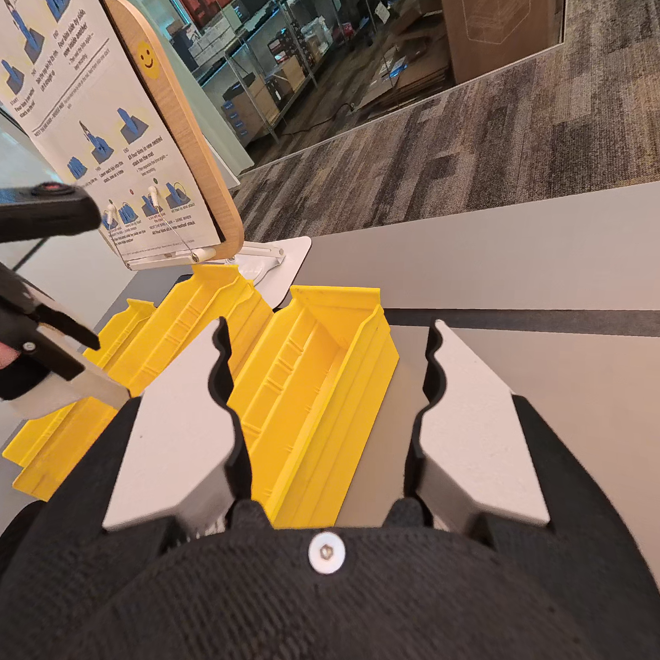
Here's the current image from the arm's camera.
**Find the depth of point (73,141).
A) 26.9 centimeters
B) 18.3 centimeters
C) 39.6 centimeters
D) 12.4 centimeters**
C

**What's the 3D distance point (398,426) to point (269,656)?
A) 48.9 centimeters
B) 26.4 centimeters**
B

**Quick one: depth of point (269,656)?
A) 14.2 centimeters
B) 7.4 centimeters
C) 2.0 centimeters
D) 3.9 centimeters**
D

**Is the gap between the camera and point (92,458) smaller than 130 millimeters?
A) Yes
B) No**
A

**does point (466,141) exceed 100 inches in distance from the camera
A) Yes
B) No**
B

